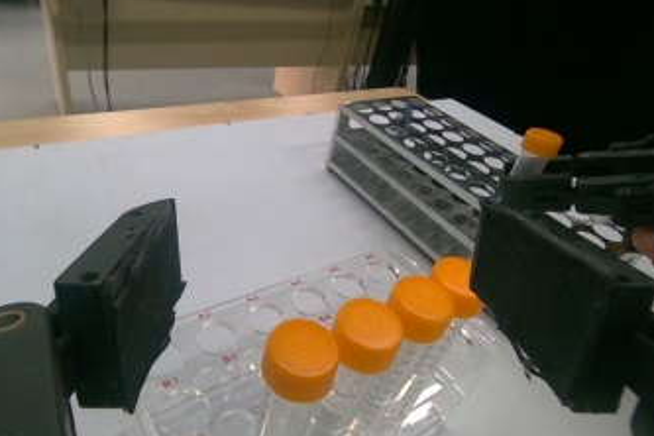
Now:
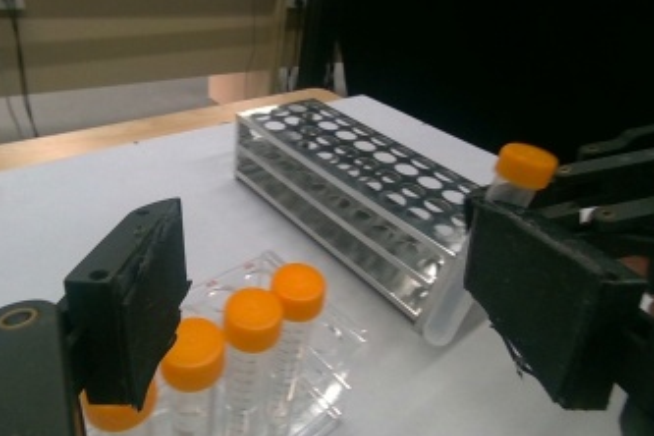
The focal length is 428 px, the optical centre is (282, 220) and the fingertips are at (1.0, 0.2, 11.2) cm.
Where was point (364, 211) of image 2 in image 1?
[467, 214]
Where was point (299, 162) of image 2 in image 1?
[404, 158]
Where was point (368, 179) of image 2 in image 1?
[478, 183]
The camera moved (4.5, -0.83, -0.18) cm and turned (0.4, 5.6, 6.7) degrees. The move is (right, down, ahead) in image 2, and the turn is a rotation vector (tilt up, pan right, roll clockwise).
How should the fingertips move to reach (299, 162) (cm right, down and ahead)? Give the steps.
Same point in image 1: (404, 158)
Lens distortion: small
Corrected for the turn = (404, 158) rotated by (-0.4, -5.6, -6.7) degrees = (352, 151)
Parallax in x = 352 - 299 = 53 px
Pixels from centre = 352 - 282 = 70 px
Depth = (focal length * move right - pixels from centre * move ahead) / parallax = (428 * 4.5 - 70 * (-0.18)) / 53 = (1926 - (-12.6)) / 53 = 1938.6 / 53 = 36.6 cm
Right of the camera = (x - centre x) * depth / focal length = (299 - 282) * 36.6 / 428 = 1.5 cm
Down from the camera = (y - centre y) * depth / focal length = (162 - 220) * 36.6 / 428 = -5.0 cm
Offset = (right, down, depth) - fingertips = (1.5, -5.0, 36.6) - (1.0, 0.2, 11.2) = (0.5, -5.2, 25.4) cm
Between the fingers? no
